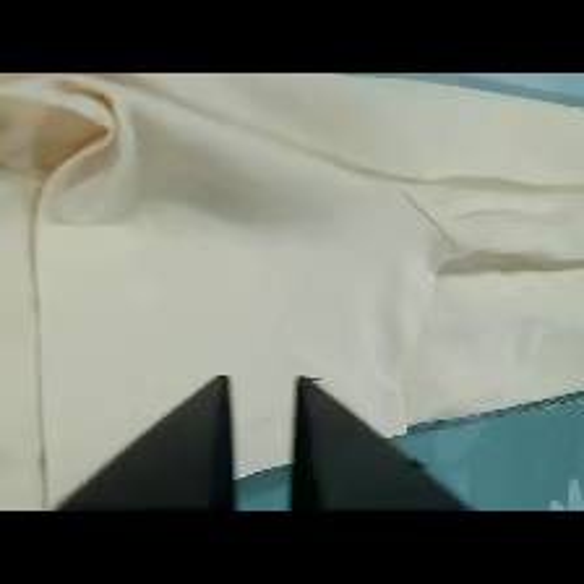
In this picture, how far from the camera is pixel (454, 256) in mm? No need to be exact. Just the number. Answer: 340
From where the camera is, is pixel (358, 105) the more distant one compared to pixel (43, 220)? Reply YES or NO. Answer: YES.
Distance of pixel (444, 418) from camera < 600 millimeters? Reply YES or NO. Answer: YES.
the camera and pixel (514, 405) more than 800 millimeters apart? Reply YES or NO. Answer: NO.
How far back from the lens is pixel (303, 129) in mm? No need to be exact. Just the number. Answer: 284
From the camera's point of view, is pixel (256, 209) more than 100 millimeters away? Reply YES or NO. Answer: YES.
